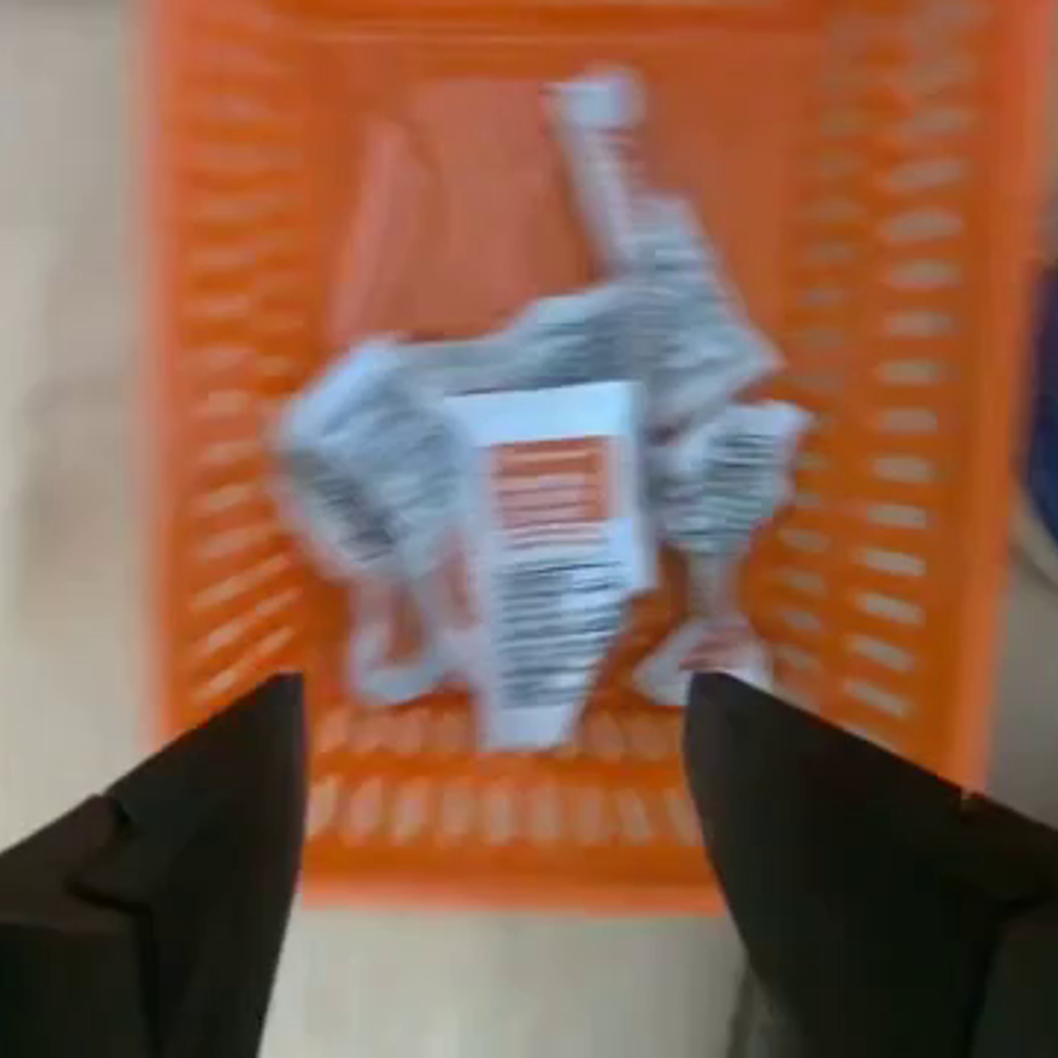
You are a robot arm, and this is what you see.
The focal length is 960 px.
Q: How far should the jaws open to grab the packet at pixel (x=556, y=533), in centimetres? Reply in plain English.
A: Width-wise, the packet at pixel (x=556, y=533) comes in at 3.2 cm.
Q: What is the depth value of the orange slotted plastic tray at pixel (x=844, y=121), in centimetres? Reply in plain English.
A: The orange slotted plastic tray at pixel (x=844, y=121) lies at roughly 15.6 cm from the camera.
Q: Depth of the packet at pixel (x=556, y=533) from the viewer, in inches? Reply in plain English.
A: The packet at pixel (x=556, y=533) appears at a camera distance of 6.4 in.
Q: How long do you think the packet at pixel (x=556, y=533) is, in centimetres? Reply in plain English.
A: Measured along its longest side, the packet at pixel (x=556, y=533) is about 6.1 cm.
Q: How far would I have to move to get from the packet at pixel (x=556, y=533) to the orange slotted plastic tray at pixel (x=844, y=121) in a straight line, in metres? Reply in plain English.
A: A string stretched from the packet at pixel (x=556, y=533) to the orange slotted plastic tray at pixel (x=844, y=121) would measure 0.083 m.
